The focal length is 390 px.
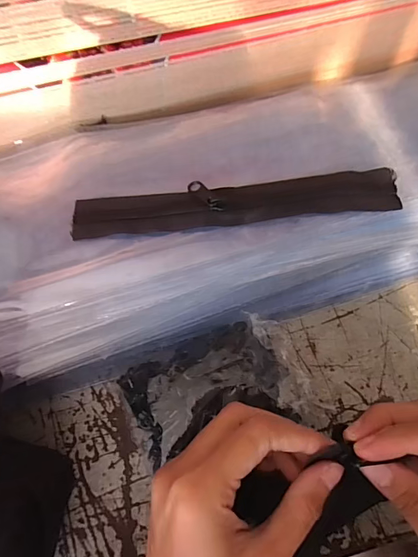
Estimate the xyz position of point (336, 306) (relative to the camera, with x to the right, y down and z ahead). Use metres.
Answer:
(0.093, 0.020, 0.285)

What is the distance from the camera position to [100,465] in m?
0.241

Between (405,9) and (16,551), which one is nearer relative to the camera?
(16,551)

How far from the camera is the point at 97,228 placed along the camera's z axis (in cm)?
24.9

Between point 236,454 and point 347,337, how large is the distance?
146 mm

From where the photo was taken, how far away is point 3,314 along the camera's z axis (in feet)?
0.754

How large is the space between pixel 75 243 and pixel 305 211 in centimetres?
14.7

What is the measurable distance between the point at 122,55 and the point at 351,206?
18.7cm

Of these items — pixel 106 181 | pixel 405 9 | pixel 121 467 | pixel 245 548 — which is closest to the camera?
pixel 245 548

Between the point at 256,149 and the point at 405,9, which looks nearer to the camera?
the point at 256,149

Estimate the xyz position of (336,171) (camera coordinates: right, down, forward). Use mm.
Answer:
(85, -71, 261)

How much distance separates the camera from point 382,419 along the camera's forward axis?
17.3 cm

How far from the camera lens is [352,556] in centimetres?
22.2

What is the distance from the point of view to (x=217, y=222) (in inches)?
9.79

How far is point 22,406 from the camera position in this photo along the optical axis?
0.255m

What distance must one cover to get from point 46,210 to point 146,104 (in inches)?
4.58

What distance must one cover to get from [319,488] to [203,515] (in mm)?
53

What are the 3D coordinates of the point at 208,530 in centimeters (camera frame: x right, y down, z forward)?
(0.0, 9.9, 15.1)

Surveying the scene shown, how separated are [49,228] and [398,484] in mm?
236

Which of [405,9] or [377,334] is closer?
[377,334]

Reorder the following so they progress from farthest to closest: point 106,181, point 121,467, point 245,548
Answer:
point 106,181 → point 121,467 → point 245,548

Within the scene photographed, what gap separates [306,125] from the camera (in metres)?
0.284

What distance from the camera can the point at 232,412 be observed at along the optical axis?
0.192 m
